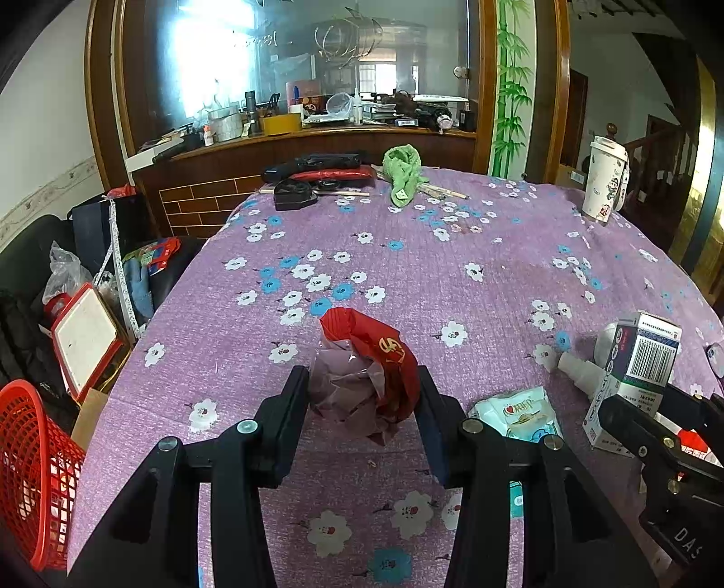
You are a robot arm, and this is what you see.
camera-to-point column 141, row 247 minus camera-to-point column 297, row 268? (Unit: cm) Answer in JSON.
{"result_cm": 52.3}

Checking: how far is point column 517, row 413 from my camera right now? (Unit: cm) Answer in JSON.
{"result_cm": 13.6}

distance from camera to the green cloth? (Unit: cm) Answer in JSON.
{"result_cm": 43.1}

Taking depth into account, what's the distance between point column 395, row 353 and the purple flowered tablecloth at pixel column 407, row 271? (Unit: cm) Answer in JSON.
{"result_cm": 18.3}

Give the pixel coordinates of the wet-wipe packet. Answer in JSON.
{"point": [520, 414]}

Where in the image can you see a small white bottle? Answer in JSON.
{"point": [581, 367]}

